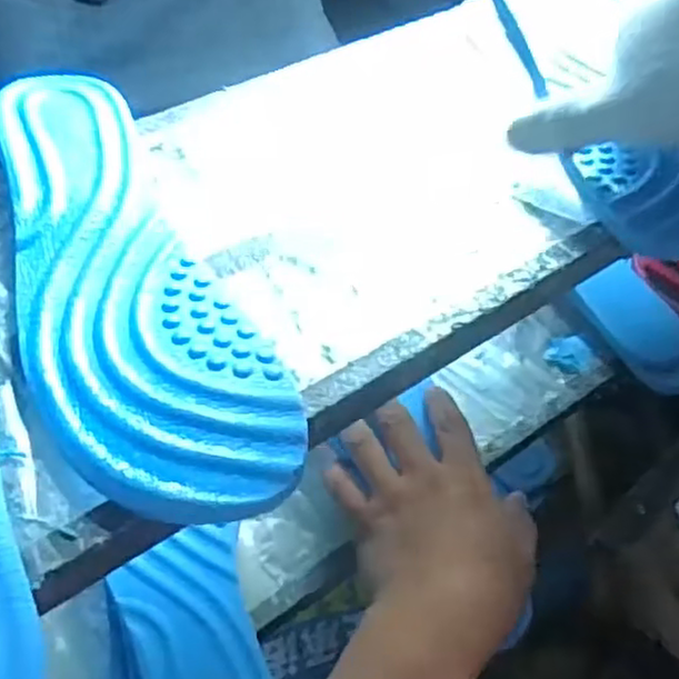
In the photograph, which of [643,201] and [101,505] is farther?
[643,201]

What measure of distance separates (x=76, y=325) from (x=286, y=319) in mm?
82

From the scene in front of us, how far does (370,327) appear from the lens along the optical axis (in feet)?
0.996

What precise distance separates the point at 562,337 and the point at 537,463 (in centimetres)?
17.7

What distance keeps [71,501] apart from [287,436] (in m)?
0.075

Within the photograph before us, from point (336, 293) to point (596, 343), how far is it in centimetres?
31.9

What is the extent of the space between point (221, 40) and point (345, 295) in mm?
443

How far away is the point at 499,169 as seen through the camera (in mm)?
394

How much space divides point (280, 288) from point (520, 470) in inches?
17.93

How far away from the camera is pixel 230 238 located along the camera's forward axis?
13.12 inches

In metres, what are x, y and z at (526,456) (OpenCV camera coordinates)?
(0.177, 0.111, 0.703)

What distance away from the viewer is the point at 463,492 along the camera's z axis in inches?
15.28

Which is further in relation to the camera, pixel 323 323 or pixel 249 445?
pixel 323 323

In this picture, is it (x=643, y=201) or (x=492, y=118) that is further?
(x=492, y=118)

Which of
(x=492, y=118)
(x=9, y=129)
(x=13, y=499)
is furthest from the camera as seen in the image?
(x=492, y=118)

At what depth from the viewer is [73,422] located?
0.837ft

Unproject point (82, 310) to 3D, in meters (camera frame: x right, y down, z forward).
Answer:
(-0.101, -0.011, 0.290)

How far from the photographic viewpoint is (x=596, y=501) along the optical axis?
699 millimetres

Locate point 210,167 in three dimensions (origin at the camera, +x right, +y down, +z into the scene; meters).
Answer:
(-0.063, -0.084, 0.364)

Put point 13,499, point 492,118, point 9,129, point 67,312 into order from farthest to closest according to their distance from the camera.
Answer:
1. point 492,118
2. point 9,129
3. point 67,312
4. point 13,499

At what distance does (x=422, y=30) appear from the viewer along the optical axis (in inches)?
18.23

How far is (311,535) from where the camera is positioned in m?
0.449

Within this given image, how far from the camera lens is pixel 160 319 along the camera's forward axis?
28.9 centimetres
